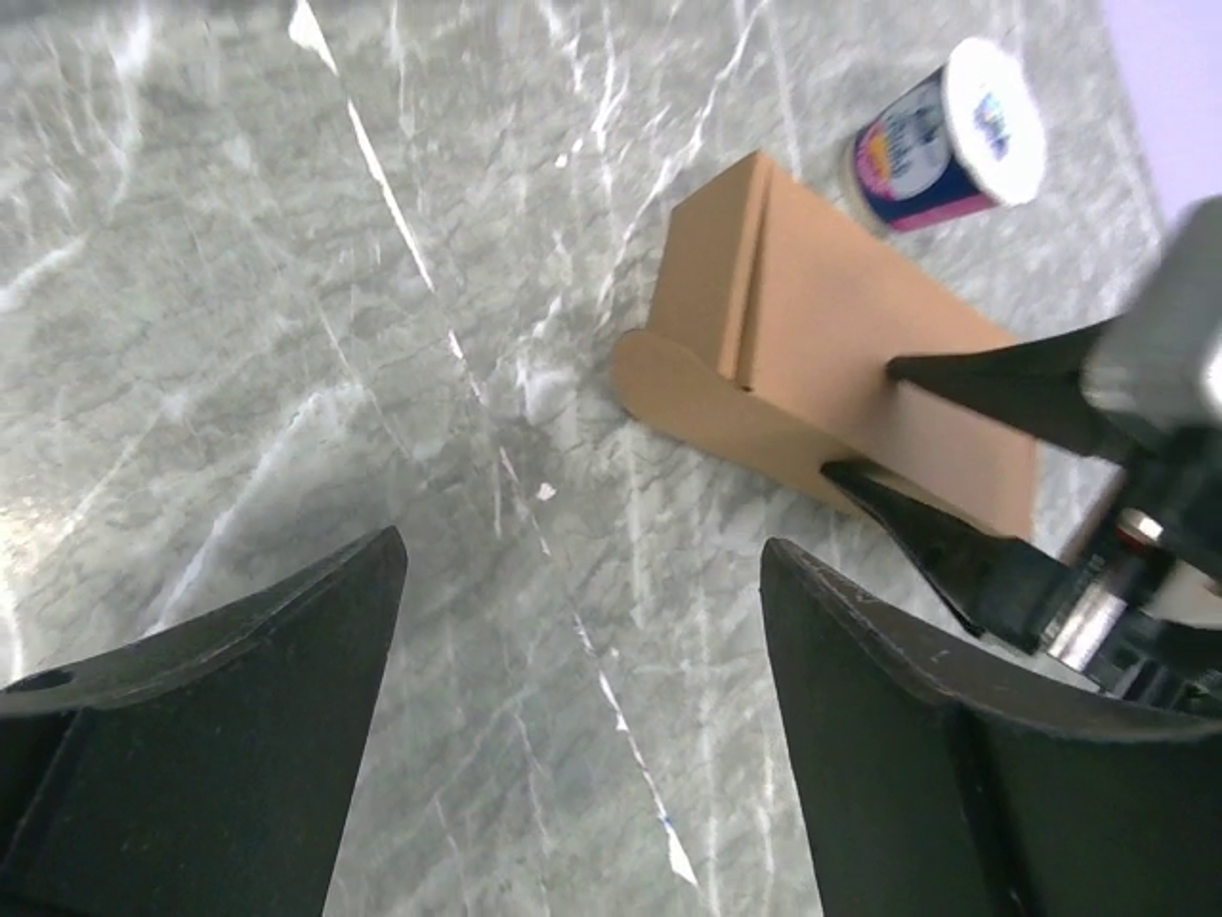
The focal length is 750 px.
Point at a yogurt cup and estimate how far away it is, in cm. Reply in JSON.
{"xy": [957, 148], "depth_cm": 30.3}
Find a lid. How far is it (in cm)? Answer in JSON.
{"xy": [995, 123], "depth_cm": 32.2}
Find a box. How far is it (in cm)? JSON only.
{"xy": [783, 310], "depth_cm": 24.3}
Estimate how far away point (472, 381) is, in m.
0.243
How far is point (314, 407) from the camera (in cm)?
21.5
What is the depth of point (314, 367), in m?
0.217
